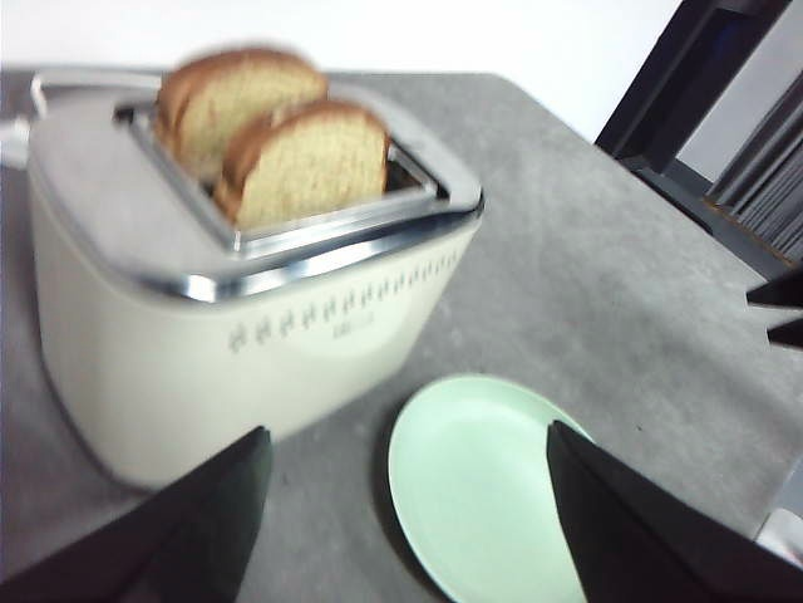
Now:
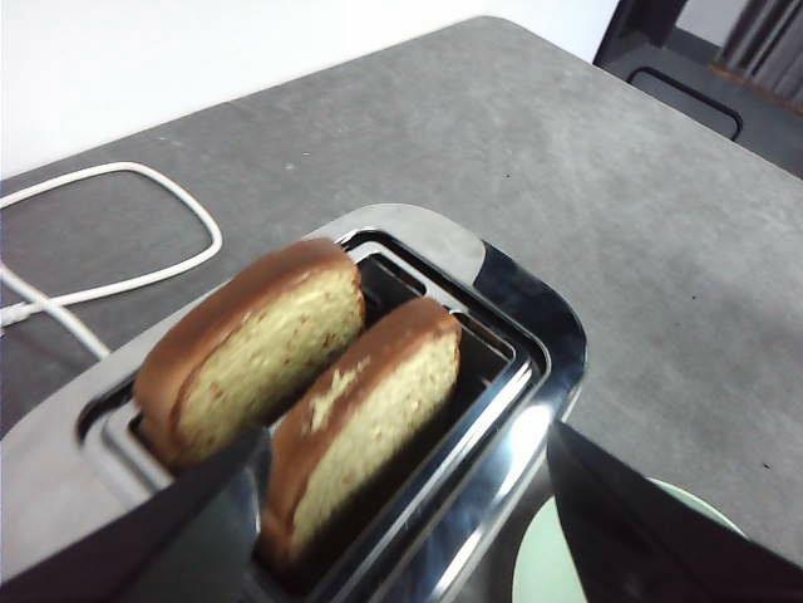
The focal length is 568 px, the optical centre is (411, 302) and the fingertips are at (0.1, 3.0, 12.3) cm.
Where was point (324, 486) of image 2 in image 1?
[269, 180]
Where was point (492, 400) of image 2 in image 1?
[403, 196]
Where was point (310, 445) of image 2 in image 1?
[265, 131]
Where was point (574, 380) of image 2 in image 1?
[466, 209]
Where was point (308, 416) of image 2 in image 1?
[268, 118]
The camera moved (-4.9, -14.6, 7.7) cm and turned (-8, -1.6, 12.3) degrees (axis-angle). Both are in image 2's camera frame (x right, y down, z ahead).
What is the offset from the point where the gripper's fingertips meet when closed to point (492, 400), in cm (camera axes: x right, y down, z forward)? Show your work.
Same point in image 1: (403, 196)
Lens distortion: small
With the camera's turn undone = (403, 196) rotated by (8, 1.6, -12.3) degrees = (387, 115)
Shift in y = 115 - 400 = -285 px
Pixels from centre = 115 - 302 = -187 px
Depth = (focal length * move down - pixels from centre * move ahead) / shift = (568 * (-14.6) - (-187) * 7.7) / (-285) = (-8292.8 - (-1439.9)) / (-285) = -6852.9 / (-285) = 24.0 cm
Right of the camera = (x - centre x) * depth / focal length = (492 - 411) * 24.0 / 568 = 3.4 cm
Down from the camera = (y - centre y) * depth / focal length = (400 - 302) * 24.0 / 568 = 4.1 cm
Offset = (right, down, depth) - fingertips = (3.4, 4.1, 24.0) - (0.1, 3.0, 12.3) = (3.3, 1.1, 11.7) cm
Would closing now pinch that exact spot? no
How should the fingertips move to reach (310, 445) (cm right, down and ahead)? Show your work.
Same point in image 1: (265, 131)
Lens distortion: small
With the camera's turn undone = (265, 131) rotated by (8, 1.6, -12.3) degrees = (232, 78)
Shift in y = 78 - 445 = -367 px
Pixels from centre = 78 - 302 = -224 px
Depth = (focal length * move down - pixels from centre * move ahead) / shift = (568 * (-14.6) - (-224) * 7.7) / (-367) = (-8292.8 - (-1724.8)) / (-367) = -6568 / (-367) = 17.9 cm
Right of the camera = (x - centre x) * depth / focal length = (310 - 411) * 17.9 / 568 = -3.2 cm
Down from the camera = (y - centre y) * depth / focal length = (445 - 302) * 17.9 / 568 = 4.5 cm
Offset = (right, down, depth) - fingertips = (-3.2, 4.5, 17.9) - (0.1, 3.0, 12.3) = (-3.3, 1.5, 5.6) cm
Would closing now pinch that exact spot? no
